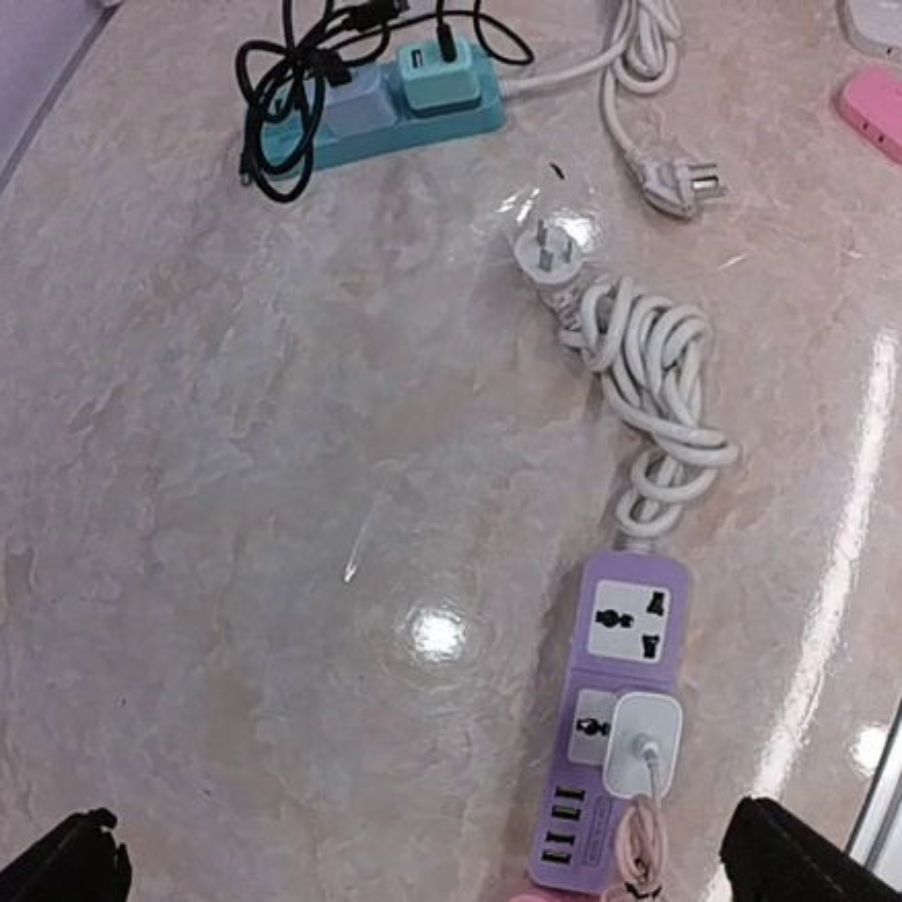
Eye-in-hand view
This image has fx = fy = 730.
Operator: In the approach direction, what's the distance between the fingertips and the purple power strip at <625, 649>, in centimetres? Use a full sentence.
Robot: The along-axis distance from the fingertips to the purple power strip at <625, 649> works out to 18.5 centimetres.
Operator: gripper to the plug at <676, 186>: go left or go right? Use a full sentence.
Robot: To reach the plug at <676, 186>, the hand has to go right.
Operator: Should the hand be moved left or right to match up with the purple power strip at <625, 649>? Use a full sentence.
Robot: With the gripper as reference, the purple power strip at <625, 649> sits to the right.
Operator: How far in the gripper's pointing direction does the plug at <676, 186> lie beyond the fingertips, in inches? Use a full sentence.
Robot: Looking down the gripper's axis, the fingertips are behind the plug at <676, 186> by 12.7 inches.
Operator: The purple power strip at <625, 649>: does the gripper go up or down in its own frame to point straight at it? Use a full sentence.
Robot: In the tool frame, pointing straight at the purple power strip at <625, 649> requires the gripper to move down.
